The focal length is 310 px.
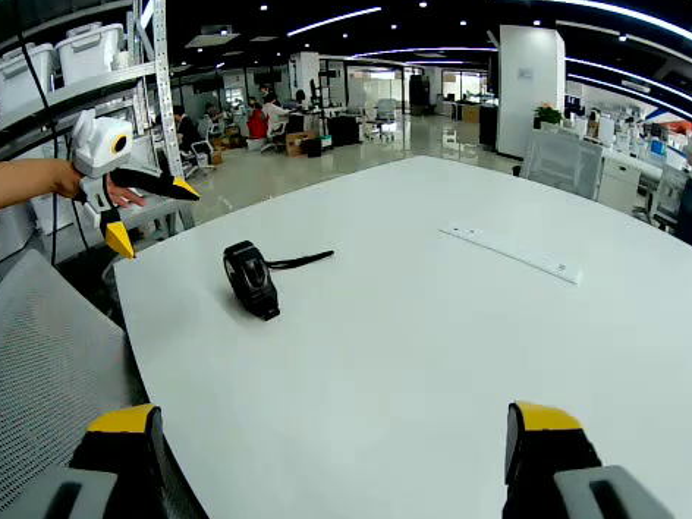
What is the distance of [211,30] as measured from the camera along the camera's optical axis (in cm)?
374.2

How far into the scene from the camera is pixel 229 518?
0.576 ft

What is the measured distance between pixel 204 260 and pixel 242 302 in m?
0.187

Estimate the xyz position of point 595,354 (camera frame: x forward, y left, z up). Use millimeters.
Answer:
(298, -333, -124)

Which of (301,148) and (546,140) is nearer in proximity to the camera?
(546,140)

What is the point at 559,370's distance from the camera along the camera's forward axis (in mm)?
290

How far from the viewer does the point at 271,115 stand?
4781 millimetres

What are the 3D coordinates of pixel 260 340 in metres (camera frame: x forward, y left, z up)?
(0.368, 0.107, -0.102)

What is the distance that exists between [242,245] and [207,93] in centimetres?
627.1

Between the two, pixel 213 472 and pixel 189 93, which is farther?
pixel 189 93

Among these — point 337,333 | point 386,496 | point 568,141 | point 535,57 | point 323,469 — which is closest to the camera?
point 386,496

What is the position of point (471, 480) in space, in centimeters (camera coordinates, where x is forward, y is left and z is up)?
(20.2, -11.0, -19.0)

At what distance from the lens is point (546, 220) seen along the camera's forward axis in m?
0.655

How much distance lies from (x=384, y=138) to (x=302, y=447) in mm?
5508

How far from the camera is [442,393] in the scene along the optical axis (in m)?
0.289

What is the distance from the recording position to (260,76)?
5370mm

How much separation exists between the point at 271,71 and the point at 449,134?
372.7 centimetres

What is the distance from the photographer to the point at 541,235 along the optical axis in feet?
1.922

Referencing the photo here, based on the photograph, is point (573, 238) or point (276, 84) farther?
point (276, 84)

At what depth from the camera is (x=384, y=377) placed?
31.3cm

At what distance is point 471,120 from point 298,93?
354.4 cm

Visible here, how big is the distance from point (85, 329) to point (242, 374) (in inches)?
8.63

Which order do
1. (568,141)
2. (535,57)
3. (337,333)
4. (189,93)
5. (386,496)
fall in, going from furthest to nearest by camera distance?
(189,93)
(535,57)
(568,141)
(337,333)
(386,496)
